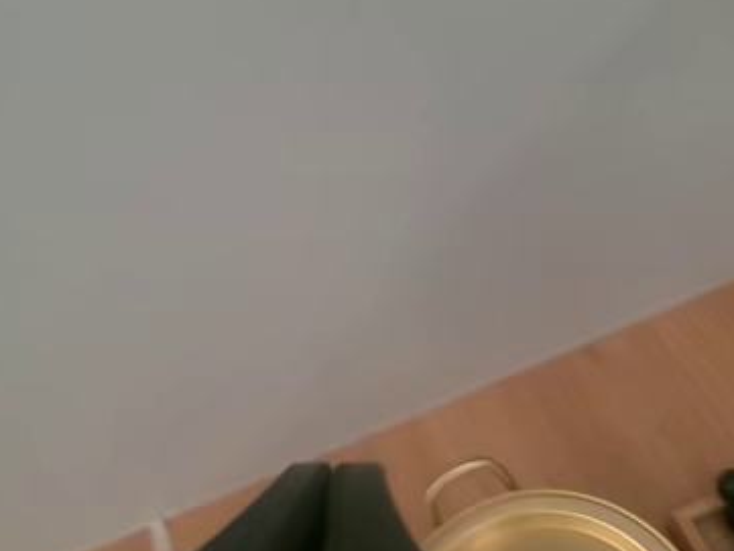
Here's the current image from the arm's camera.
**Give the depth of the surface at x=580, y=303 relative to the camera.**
54.6 centimeters.

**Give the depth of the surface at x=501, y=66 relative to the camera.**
37.8 centimeters.

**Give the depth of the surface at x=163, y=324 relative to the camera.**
43.6 centimeters.

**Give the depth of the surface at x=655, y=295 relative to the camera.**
56.9 centimeters.

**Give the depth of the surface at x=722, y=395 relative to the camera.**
52.7 centimeters.

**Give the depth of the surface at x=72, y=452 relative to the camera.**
49.3 centimeters.

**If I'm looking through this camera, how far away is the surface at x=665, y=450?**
51.3 centimeters.

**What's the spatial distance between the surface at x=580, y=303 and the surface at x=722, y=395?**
11.6 centimeters.

